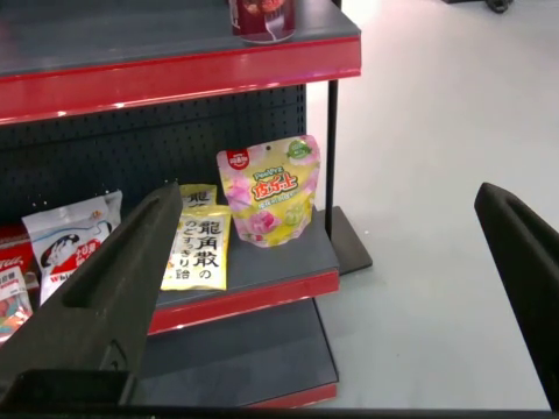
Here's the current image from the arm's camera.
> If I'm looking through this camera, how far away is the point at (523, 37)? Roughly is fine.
246 cm
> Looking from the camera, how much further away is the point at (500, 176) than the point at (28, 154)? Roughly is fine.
91 cm
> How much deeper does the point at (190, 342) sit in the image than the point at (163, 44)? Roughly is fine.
66 cm
